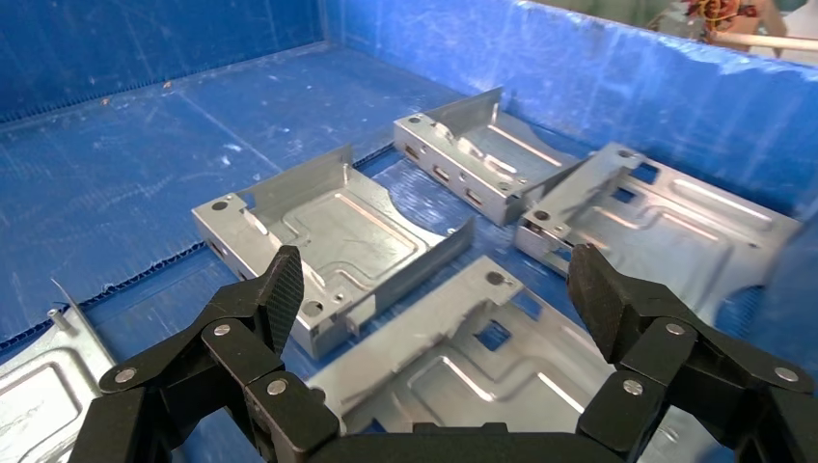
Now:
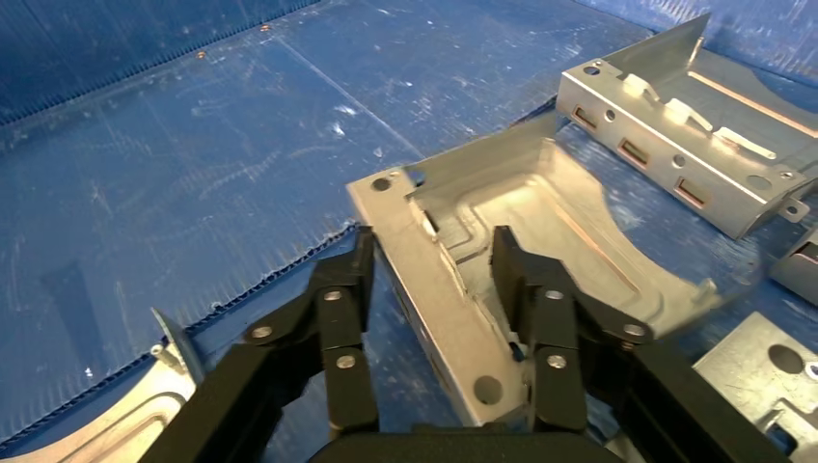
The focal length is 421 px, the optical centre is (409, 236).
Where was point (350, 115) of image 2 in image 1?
[236, 150]
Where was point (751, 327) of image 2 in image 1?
[479, 264]
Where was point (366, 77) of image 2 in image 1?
[252, 123]
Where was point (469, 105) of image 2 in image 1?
[332, 145]
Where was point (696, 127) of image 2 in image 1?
[475, 155]
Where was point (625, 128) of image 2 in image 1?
[433, 158]
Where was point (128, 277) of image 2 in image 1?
[25, 270]
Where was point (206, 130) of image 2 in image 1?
[107, 160]
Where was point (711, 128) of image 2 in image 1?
[482, 155]
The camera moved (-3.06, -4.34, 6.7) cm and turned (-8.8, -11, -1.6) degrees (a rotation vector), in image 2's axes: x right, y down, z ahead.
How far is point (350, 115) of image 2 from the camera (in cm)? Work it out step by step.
Match in image 1: (236, 150)
Lens distortion: small
Without the rotation = (236, 150) rotated by (8.8, 11, 1.6) degrees = (323, 83)
Parallax in y = 83 - 115 = -32 px
Pixels from centre = 83 - 236 = -153 px
Depth = (focal length * move down - pixels from centre * move ahead) / parallax = (421 * (-4.34) - (-153) * 6.7) / (-32) = (-1827.14 - (-1025.1)) / (-32) = -802.04 / (-32) = 25.1 cm
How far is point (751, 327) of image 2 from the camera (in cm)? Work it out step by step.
Match in image 1: (479, 264)
Lens distortion: small
Without the rotation = (479, 264) rotated by (8.8, 11, 1.6) degrees = (566, 202)
Parallax in x = 566 - 751 = -185 px
Pixels from centre = 566 - 409 = 157 px
Depth = (focal length * move right - pixels from centre * move ahead) / parallax = (421 * (-3.06) - 157 * 6.7) / (-185) = (-1288.26 - 1051.9) / (-185) = -2340.16 / (-185) = 12.6 cm
